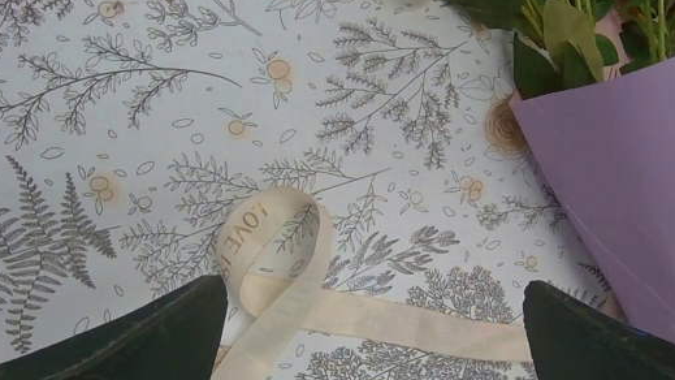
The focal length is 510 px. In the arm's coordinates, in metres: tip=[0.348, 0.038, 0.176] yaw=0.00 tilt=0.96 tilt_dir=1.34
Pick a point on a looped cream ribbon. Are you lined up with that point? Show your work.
Looped cream ribbon: pixel (285, 307)
Spot straight below the gripper: (298, 272)
Error right in the picture ~ -0.006 m
Error up in the picture ~ -0.019 m
Picture right, in the arm's axes = (cos(yaw), sin(yaw)) = (cos(0.00), sin(0.00)) = (1.000, 0.000)
Picture up, in the arm's axes = (-sin(yaw), cos(yaw)) = (0.000, 1.000)
Move = error right * picture right + error up * picture up = -0.006 * (1.000, 0.000) + (-0.019) * (0.000, 1.000) = (-0.006, -0.019) m
Goal = tip + move = (0.348, 0.038) + (-0.006, -0.019) = (0.342, 0.019) m
Distance to move = sqrt((-0.006)**2 + (-0.019)**2) = 0.01992 m
Lined up (within 0.02 m)? 0.01992 < 0.02, so yes
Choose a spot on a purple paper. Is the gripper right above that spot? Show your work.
Purple paper: pixel (671, 162)
Spot straight below the gripper: (298, 272)
Error right in the picture ~ 0.191 m
Error up in the picture ~ 0.061 m
Picture right, in the arm's axes = (cos(yaw), sin(yaw)) = (cos(0.00), sin(0.00)) = (1.000, 0.000)
Picture up, in the arm's axes = (-sin(yaw), cos(yaw)) = (0.000, 1.000)
Move = error right * picture right + error up * picture up = 0.191 * (1.000, 0.000) + 0.061 * (0.000, 1.000) = (0.191, 0.061) m
Goal = tip + move = (0.348, 0.038) + (0.191, 0.061) = (0.539, 0.099) m
Distance to move = sqrt(0.191**2 + 0.061**2) = 0.201 m
Lined up (within 0.02 m)? 0.201 >= 0.02, so no
